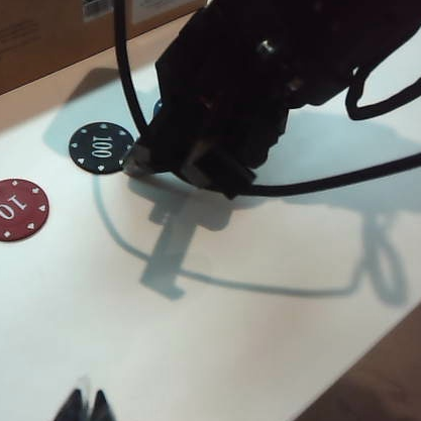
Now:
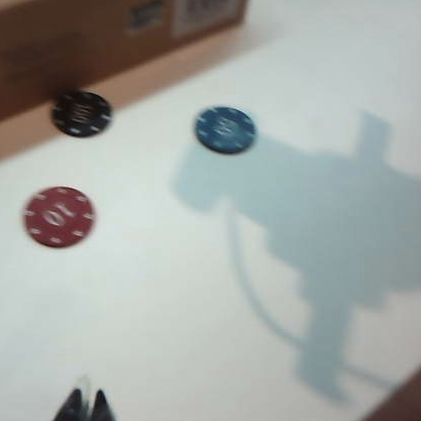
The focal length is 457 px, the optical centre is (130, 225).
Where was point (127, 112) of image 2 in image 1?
[84, 101]
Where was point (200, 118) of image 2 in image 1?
[159, 105]
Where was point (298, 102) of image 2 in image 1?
hidden
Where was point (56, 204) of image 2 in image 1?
[7, 197]
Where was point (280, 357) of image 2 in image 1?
[236, 345]
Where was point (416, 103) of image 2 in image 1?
[379, 83]
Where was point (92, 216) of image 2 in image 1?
[47, 208]
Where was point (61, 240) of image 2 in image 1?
[13, 234]
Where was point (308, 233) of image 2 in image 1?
[267, 218]
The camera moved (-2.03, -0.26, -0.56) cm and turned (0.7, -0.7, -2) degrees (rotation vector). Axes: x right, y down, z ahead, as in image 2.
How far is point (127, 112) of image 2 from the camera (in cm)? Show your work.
Match in image 1: (84, 101)
Lens distortion: small
Corrected for the turn = (84, 101) rotated by (-0.7, 0.7, 2) degrees = (94, 106)
Shift in x = 94 − 127 = -33 px
Pixels from centre = 94 − 130 = -36 px
Depth = (focal length × move right − pixels from centre × move ahead) / shift = (457 × (-2.03) − (-36) × (-0.56)) / (-33) = (-927.71 − 20.16) / (-33) = -947.87 / (-33) = 28.7 cm
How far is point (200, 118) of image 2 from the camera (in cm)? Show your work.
Match in image 1: (159, 105)
Lens distortion: small
Corrected for the turn = (159, 105) rotated by (-0.7, 0.7, 2) degrees = (169, 112)
Shift in x = 169 − 200 = -31 px
Pixels from centre = 169 − 130 = 39 px
Depth = (focal length × move right − pixels from centre × move ahead) / shift = (457 × (-2.03) − 39 × (-0.56)) / (-31) = (-927.71 − (-21.84)) / (-31) = -905.87 / (-31) = 29.2 cm
